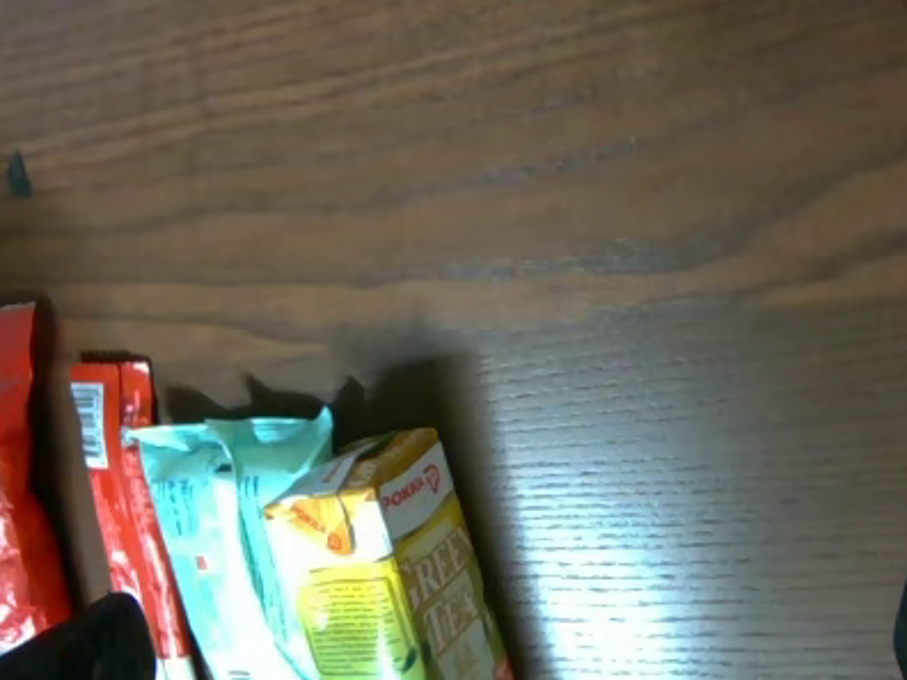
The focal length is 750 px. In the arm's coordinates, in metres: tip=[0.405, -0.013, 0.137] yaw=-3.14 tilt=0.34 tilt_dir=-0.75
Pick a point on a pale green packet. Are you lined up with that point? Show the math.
Pale green packet: at (223, 465)
Where the gripper would land: (624, 394)
Error right in the image ≈ -0.132 m
Error up in the image ≈ -0.029 m
Image right, in the arm's axes = (cos(yaw), sin(yaw)) = (cos(-3.14), sin(-3.14)) = (-1.000, -0.002)
Image up, in the arm's axes = (-sin(yaw), cos(yaw)) = (0.002, -1.000)
Move = error right × image right + error up × image up = -0.132 × (-1.000, -0.002) + (-0.029) × (0.002, -1.000) = (0.132, 0.029) m
New position = tip + move = (0.405, -0.013) + (0.132, 0.029) = (0.537, 0.016) m
Length of the move = √(0.132² + 0.029²) = 0.135 m
Lined up (within 0.02 m)? 0.135 ≥ 0.02, so no
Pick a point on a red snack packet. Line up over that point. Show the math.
Red snack packet: at (111, 388)
Where the gripper would land: (624, 394)
Error right in the image ≈ -0.192 m
Error up in the image ≈ -0.010 m
Image right, in the arm's axes = (cos(yaw), sin(yaw)) = (cos(-3.14), sin(-3.14)) = (-1.000, -0.002)
Image up, in the arm's axes = (-sin(yaw), cos(yaw)) = (0.002, -1.000)
Move = error right × image right + error up × image up = -0.192 × (-1.000, -0.002) + (-0.010) × (0.002, -1.000) = (0.192, 0.010) m
New position = tip + move = (0.405, -0.013) + (0.192, 0.010) = (0.597, -0.003) m
Length of the move = √(0.192² + 0.010²) = 0.192 m
Lined up before moving (within 0.02 m)? 0.192 ≥ 0.02, so no
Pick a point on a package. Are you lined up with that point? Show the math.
Package: at (365, 523)
Where the gripper would land: (624, 394)
Error right in the image ≈ -0.065 m
Error up in the image ≈ -0.030 m
Image right, in the arm's axes = (cos(yaw), sin(yaw)) = (cos(-3.14), sin(-3.14)) = (-1.000, -0.002)
Image up, in the arm's axes = (-sin(yaw), cos(yaw)) = (0.002, -1.000)
Move = error right × image right + error up × image up = -0.065 × (-1.000, -0.002) + (-0.030) × (0.002, -1.000) = (0.065, 0.030) m
New position = tip + move = (0.405, -0.013) + (0.065, 0.030) = (0.470, 0.017) m
Length of the move = √(0.065² + 0.030²) = 0.072 m
Lined up (within 0.02 m)? 0.072 ≥ 0.02, so no
